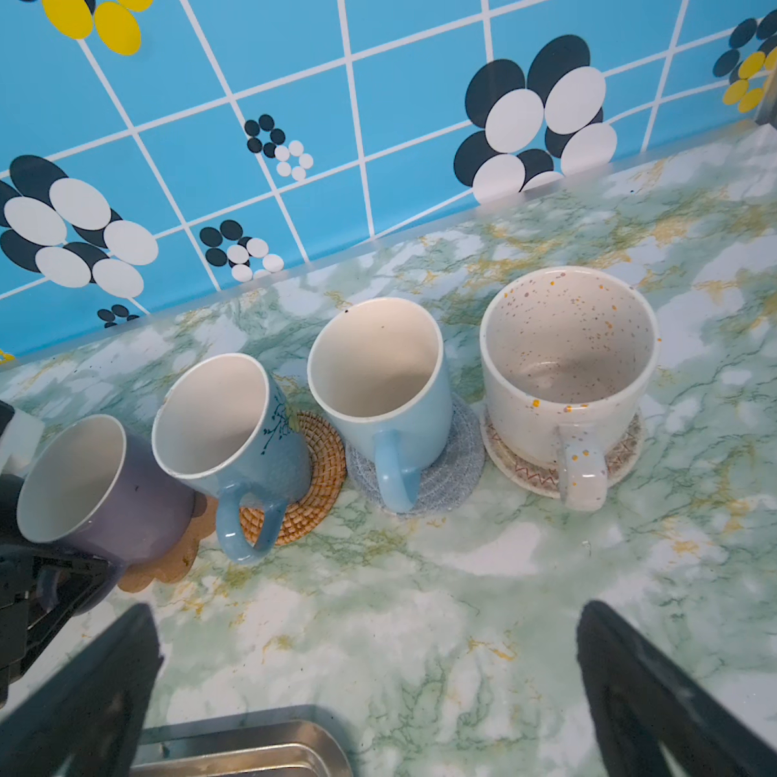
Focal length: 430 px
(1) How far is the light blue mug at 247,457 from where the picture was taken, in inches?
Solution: Somewhere near 9.9 in.
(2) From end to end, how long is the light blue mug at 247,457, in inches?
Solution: My estimate is 4.5 in.
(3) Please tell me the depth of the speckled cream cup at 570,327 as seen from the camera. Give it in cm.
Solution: It's roughly 28.9 cm from the lens.
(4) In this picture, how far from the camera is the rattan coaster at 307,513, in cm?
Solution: Approximately 33.0 cm.
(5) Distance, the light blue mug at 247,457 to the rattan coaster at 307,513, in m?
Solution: Close to 0.098 m.
